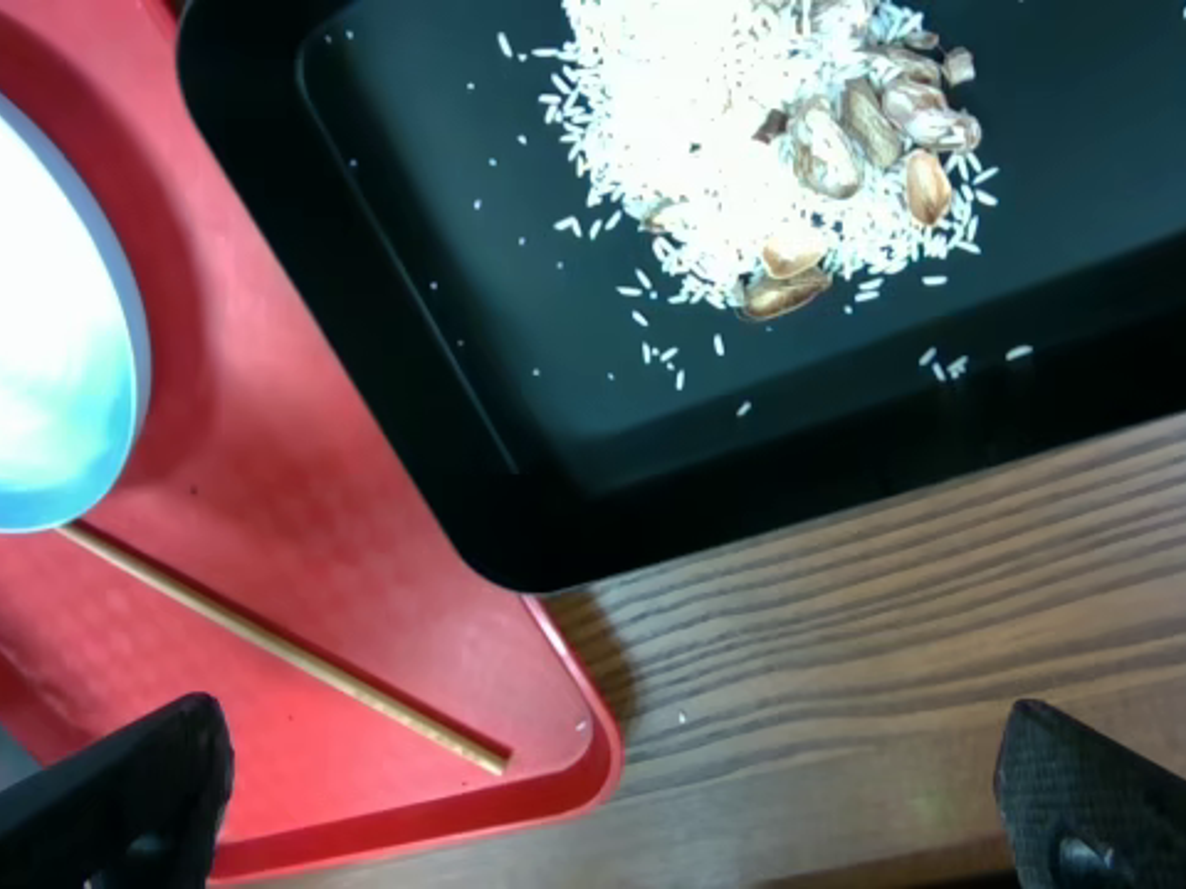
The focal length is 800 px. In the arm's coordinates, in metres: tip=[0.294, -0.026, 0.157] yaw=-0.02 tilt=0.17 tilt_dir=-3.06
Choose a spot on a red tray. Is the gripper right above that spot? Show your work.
Red tray: pixel (265, 502)
Where the gripper would land: (708, 326)
Error right in the image ≈ -0.165 m
Error up in the image ≈ -0.082 m
Image right, in the arm's axes = (cos(yaw), sin(yaw)) = (cos(-0.02), sin(-0.02)) = (1.000, -0.020)
Image up, in the arm's axes = (-sin(yaw), cos(yaw)) = (0.020, 1.000)
Move = error right * image right + error up * image up = -0.165 * (1.000, -0.020) + (-0.082) * (0.020, 1.000) = (-0.167, -0.079) m
Target = tip + move = (0.294, -0.026) + (-0.167, -0.079) = (0.127, -0.105) m
Length of the move = sqrt((-0.167)^2 + (-0.079)^2) = 0.185 m
Lined up (within 0.02 m)? 0.185 >= 0.02, so no
